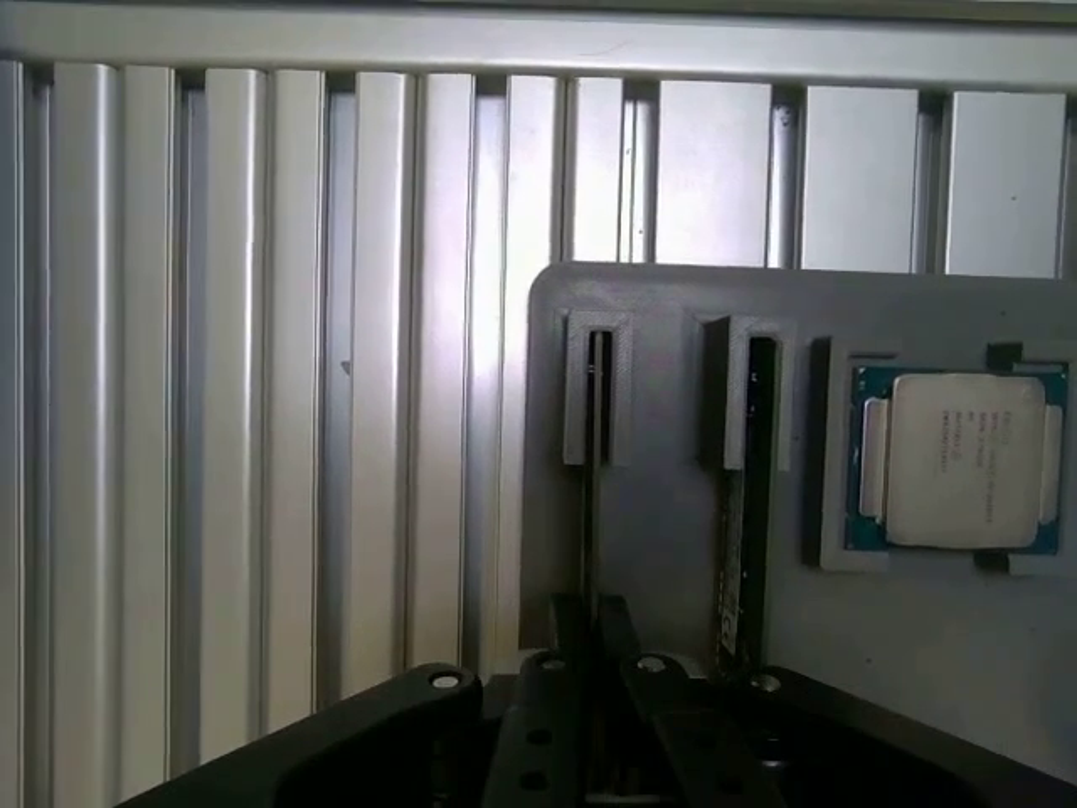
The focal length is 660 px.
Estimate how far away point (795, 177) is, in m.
0.180
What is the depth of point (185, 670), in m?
0.181
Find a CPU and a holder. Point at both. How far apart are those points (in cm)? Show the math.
CPU: pixel (961, 458), depth: about 15.7 cm
Holder: pixel (672, 507), depth: about 17.1 cm
Gap in the image plane: about 6.8 cm
Depth gap = 17.1 - 15.7 = 1.4 cm
Straight-line distance = sqrt(gap in the image plane^2 + depth gap^2) = sqrt(6.8^2 + 1.4^2) = 6.9 cm
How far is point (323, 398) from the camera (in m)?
0.181
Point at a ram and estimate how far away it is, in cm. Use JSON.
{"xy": [593, 455], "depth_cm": 14.9}
